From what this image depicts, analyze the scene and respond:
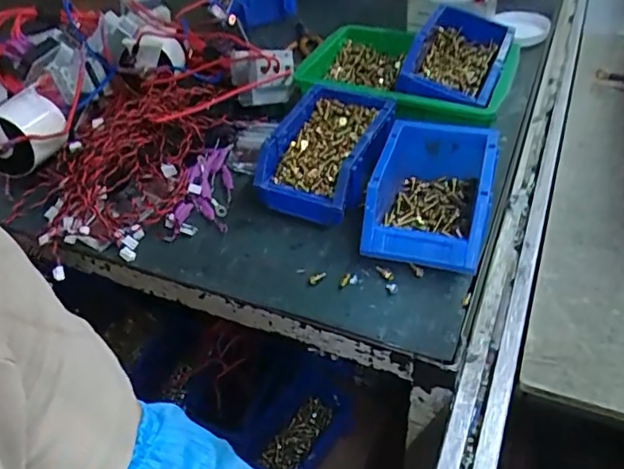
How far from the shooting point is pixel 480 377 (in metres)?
0.458

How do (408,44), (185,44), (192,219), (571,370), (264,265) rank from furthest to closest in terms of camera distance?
(185,44) > (408,44) > (192,219) > (264,265) > (571,370)

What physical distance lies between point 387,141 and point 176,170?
0.244 meters

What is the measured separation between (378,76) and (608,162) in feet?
1.024

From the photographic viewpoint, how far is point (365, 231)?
0.512 m

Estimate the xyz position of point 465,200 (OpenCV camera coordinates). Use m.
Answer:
(0.156, -0.034, 0.554)

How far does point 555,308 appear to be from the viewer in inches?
19.71

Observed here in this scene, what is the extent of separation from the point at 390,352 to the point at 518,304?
14.0 cm

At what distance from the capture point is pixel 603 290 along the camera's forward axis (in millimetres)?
507

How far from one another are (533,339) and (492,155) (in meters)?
0.189

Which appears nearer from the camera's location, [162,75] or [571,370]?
[571,370]

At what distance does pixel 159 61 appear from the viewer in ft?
2.342

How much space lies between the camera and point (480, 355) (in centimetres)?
47.1

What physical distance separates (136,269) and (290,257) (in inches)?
6.00

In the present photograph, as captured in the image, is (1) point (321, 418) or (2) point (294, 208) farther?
(1) point (321, 418)

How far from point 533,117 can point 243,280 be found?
0.486 meters

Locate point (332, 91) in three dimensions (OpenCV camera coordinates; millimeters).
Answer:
(23, -162, 615)

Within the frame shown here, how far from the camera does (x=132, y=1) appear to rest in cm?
75.7

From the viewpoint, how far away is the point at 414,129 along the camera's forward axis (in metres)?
0.568

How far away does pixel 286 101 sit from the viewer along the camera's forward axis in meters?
0.693

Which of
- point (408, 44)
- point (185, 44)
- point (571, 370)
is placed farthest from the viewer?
point (185, 44)

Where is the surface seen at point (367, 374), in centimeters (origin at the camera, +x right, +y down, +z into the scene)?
(8.4, 21.4, 83.4)

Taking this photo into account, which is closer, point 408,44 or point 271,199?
point 271,199
